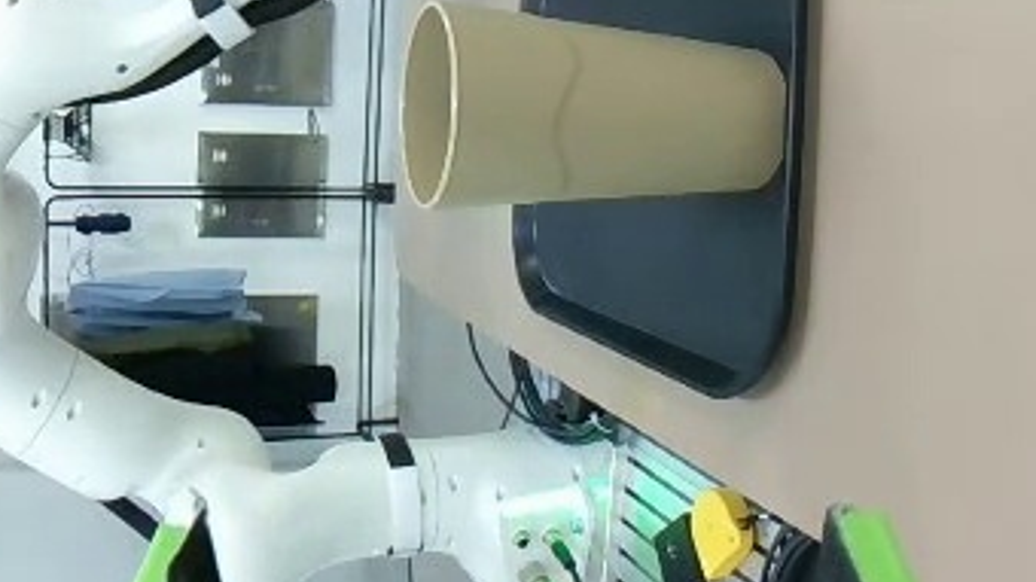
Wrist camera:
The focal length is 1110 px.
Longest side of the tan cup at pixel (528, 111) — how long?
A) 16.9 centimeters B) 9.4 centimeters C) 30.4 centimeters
A
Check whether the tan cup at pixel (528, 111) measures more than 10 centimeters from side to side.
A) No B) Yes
A
